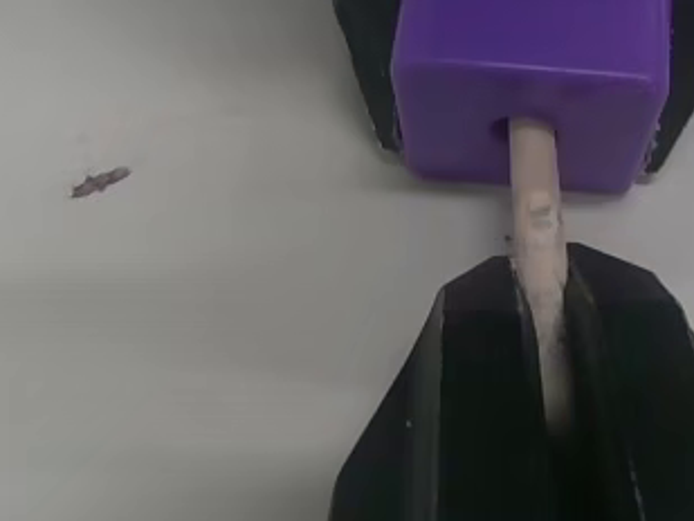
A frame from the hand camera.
I need the actual distance from pixel <661, 317> to pixel <284, 178>, not the on-screen one. (Unit: inches) Round it. Say it as you would aloud.
Answer: Two inches
Which is further off, pixel <661, 317> or pixel <212, 207>?
Answer: Pixel <212, 207>
Tell me the distance from the viewpoint to pixel <194, 396>. (Unit: inches) Round it. Say it as you would aloud.
Answer: Four inches
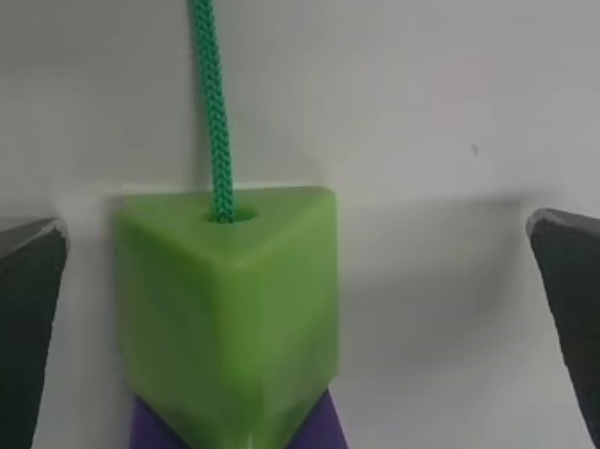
I need the actual distance from pixel <341, 341> to pixel <416, 201>, not the on-screen one. (Unit: inches) Round it. Say it as you would aloud.
Answer: One inch
Tell me the distance from the viewpoint to pixel <121, 247>. (Unit: inches) Round it. Say it as you would aloud.
Answer: Four inches
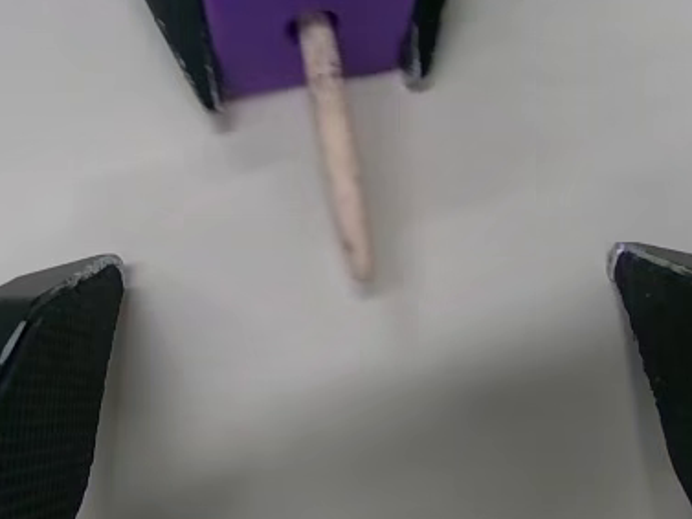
I need the actual distance from pixel <267, 198> to pixel <613, 338>, not the on-screen one. (Unit: inches) Round it. Say it as you would aloud.
Answer: Two inches
Tell me the distance from the viewpoint to pixel <252, 191>. (Unit: inches) Round it. Say it as you would aloud.
Answer: Four inches
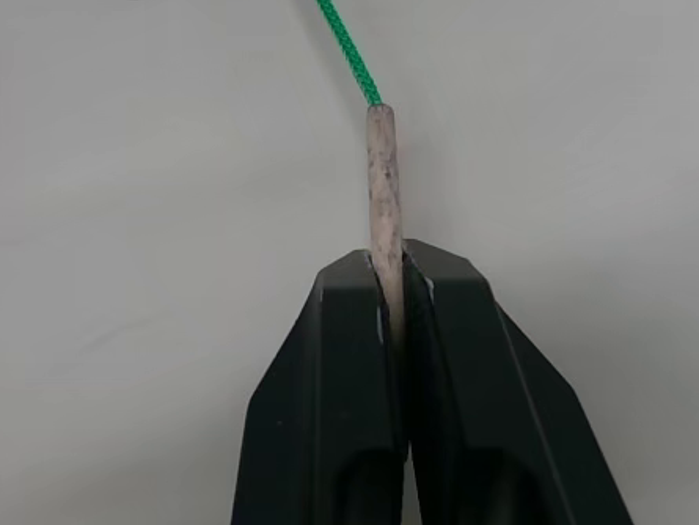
I need the actual distance from pixel <420, 327> to pixel <91, 334>, not the on-screen one. (Unit: inches) Round it. Say it as you would aloud.
Answer: Two inches
Tell me the distance from the viewpoint to pixel <420, 327>. (Unit: inches) Round it. Say it as you would aloud.
Answer: Three inches
